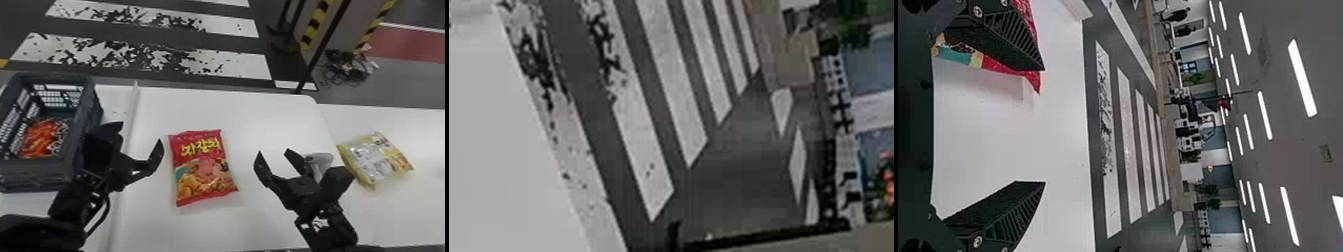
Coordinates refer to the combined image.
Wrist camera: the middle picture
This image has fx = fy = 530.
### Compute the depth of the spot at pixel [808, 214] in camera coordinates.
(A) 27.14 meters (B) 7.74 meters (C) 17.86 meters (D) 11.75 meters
(B)

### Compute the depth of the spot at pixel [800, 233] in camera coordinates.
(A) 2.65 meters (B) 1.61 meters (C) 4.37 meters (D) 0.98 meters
(A)

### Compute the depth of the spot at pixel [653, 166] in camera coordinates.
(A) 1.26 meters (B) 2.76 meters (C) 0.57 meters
(B)

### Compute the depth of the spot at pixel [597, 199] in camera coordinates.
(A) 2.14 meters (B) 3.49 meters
(A)

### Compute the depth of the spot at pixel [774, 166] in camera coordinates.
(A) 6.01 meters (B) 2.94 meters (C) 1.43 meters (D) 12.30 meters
(A)

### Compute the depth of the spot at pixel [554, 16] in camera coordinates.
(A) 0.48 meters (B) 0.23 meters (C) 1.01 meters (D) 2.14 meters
(D)

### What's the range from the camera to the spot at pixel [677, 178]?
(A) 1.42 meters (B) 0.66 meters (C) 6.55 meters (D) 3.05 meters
(D)

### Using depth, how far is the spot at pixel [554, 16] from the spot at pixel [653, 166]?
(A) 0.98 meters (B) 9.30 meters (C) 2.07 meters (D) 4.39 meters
(A)

